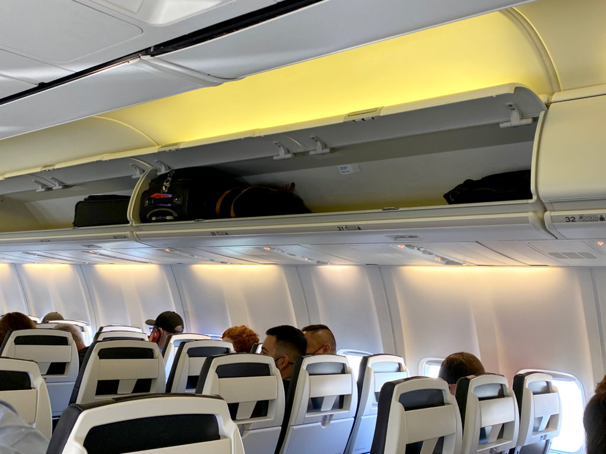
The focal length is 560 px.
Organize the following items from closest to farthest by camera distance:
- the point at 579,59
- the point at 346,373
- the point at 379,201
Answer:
the point at 579,59, the point at 346,373, the point at 379,201

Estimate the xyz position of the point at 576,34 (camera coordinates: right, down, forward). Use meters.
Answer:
(1.56, -1.10, 3.18)

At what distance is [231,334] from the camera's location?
6.47m

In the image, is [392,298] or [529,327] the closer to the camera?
[529,327]

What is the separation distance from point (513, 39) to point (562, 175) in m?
0.90

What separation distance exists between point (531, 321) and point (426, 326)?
136 cm

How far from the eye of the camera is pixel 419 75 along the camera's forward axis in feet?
13.2

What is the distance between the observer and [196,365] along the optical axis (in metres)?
4.80

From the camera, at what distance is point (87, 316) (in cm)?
1325

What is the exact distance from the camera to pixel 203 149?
17.0 feet

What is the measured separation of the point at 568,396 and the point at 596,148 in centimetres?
363

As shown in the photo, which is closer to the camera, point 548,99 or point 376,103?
point 548,99

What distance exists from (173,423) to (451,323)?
5.53m

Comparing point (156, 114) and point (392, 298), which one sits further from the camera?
point (392, 298)

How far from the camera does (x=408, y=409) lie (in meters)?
3.01

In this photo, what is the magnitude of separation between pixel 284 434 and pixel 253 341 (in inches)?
114

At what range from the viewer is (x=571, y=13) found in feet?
10.0

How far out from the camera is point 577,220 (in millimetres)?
3324

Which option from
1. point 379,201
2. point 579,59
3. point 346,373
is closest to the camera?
point 579,59

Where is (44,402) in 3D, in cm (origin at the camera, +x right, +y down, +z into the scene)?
(-132, 90, 285)

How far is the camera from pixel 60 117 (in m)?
3.12

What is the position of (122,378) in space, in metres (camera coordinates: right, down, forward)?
(-1.32, 1.10, 4.07)

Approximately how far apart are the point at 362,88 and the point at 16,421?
323 centimetres
